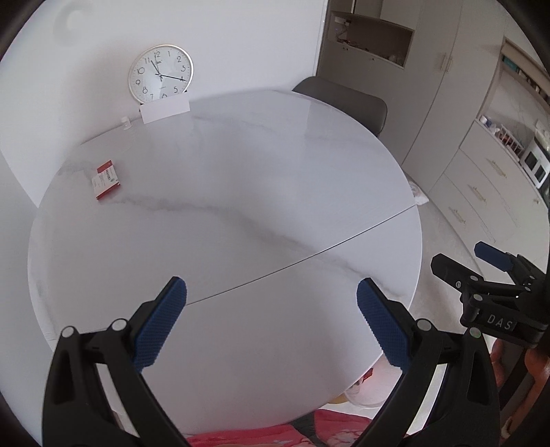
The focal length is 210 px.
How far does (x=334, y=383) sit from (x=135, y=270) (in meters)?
0.392

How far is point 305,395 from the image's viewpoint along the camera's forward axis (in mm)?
237

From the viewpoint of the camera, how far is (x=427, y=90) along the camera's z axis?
113.3 centimetres

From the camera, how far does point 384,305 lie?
82mm

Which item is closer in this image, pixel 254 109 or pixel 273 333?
pixel 273 333

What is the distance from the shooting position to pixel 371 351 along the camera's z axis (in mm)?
277

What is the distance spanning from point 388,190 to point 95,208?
765 millimetres

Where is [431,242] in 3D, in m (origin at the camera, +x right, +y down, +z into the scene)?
(1.265, 0.145, 1.318)

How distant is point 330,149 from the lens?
1.906 ft

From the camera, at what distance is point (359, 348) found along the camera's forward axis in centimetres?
28.2

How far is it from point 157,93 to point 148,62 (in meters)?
0.137

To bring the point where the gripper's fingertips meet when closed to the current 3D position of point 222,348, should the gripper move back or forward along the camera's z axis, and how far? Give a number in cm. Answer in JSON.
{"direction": "forward", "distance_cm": 14.3}

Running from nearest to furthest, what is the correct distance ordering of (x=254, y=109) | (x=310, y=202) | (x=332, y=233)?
1. (x=332, y=233)
2. (x=310, y=202)
3. (x=254, y=109)

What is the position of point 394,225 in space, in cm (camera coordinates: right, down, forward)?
(28.7, 0.3, 43.5)

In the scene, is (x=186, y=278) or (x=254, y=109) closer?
(x=186, y=278)

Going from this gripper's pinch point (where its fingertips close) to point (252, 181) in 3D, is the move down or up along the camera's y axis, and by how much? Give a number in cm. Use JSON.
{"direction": "up", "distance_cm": 13.3}

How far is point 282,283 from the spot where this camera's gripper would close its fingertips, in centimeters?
22.3

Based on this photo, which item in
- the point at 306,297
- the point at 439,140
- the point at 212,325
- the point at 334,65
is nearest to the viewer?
the point at 212,325

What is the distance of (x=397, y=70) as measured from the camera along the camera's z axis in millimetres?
1275

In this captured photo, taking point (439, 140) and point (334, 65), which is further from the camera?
point (334, 65)

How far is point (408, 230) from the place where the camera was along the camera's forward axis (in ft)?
1.414

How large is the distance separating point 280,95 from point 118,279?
0.896 metres

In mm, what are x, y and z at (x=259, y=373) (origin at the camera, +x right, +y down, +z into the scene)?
(-18, 219, 255)

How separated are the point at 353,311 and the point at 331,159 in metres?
0.401

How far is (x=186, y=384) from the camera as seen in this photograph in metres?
0.230

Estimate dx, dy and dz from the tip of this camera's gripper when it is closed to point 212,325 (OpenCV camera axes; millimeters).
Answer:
(-90, 122, 161)

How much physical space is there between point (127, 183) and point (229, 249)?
1.105 feet
